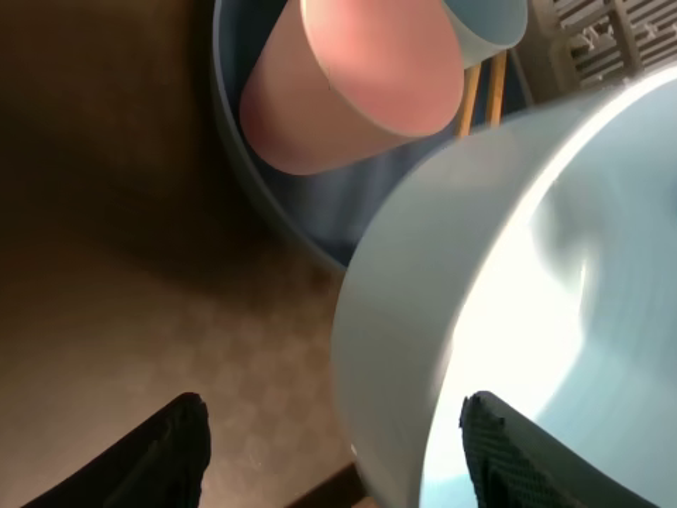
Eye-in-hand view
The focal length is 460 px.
Q1. What's the left-right and up-down distance between where the gripper is pointing and the pink cup @ (354, 85)?
A1. 0.8 centimeters right, then 5.6 centimeters up

Q2. Say the depth of the pink cup @ (354, 85).
A2. 15.4 centimeters

